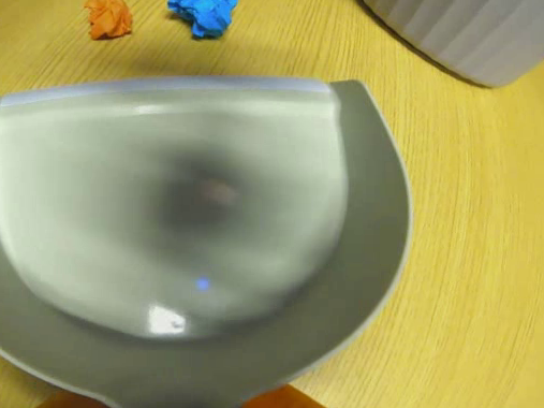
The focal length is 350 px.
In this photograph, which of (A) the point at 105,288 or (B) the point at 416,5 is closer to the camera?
(A) the point at 105,288

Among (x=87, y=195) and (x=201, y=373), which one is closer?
(x=201, y=373)

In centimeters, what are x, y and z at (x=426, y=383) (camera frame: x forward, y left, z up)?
(16.2, -10.0, -11.4)

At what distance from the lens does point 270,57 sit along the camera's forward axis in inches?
8.14

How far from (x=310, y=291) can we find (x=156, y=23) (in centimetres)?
21.3

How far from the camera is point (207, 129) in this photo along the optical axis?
171mm

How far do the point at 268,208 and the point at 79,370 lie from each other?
117 millimetres

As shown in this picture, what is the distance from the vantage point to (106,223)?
0.481 ft

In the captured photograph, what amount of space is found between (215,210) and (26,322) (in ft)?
0.339

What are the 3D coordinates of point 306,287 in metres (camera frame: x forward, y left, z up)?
(0.157, -0.017, -0.043)

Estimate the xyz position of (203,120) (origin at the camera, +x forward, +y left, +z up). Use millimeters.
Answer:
(171, 34, 49)

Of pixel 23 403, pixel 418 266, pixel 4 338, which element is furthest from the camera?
pixel 418 266

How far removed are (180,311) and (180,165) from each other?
0.079 metres

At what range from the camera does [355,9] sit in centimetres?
25.4

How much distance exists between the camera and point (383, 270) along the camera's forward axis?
0.443ft

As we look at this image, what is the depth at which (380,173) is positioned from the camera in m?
0.161

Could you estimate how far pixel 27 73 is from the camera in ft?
0.535

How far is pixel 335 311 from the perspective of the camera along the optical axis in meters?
0.133

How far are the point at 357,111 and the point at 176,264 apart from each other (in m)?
0.129

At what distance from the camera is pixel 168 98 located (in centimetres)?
16.5

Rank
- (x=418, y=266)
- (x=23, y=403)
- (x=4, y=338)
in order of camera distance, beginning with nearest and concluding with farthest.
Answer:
(x=4, y=338), (x=23, y=403), (x=418, y=266)

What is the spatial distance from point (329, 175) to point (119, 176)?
107 millimetres

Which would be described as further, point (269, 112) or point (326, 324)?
point (269, 112)
